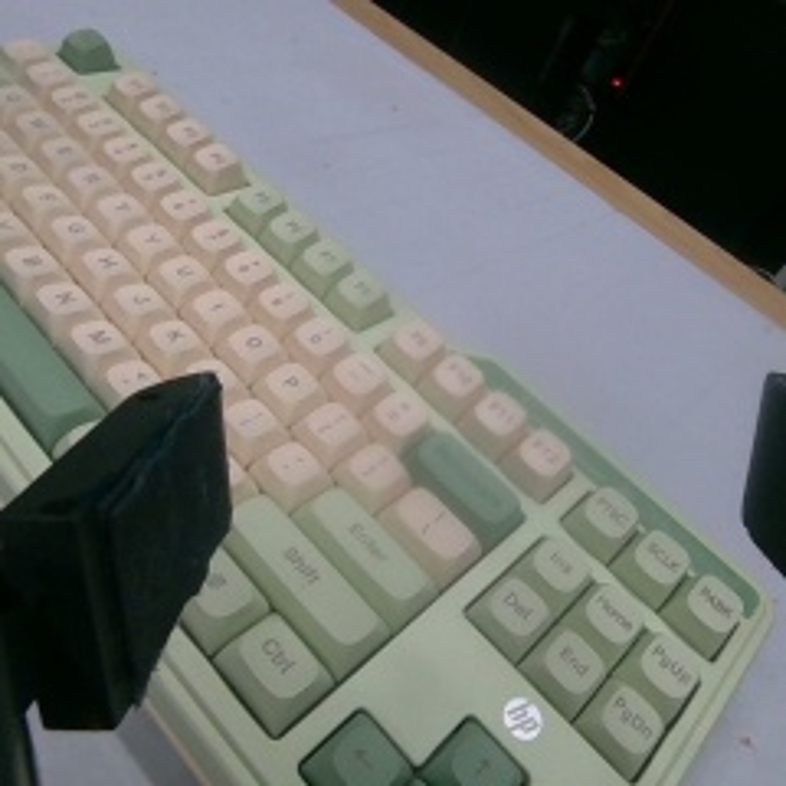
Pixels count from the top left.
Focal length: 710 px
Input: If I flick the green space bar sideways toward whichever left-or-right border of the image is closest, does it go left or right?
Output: Left
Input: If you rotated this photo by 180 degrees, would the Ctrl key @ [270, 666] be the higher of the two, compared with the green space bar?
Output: Yes
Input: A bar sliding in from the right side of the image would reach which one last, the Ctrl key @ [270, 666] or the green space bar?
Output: The green space bar
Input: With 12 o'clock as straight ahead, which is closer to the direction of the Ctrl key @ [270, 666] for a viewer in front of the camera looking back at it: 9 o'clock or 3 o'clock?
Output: 3 o'clock
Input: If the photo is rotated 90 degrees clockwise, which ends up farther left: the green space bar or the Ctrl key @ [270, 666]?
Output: The Ctrl key
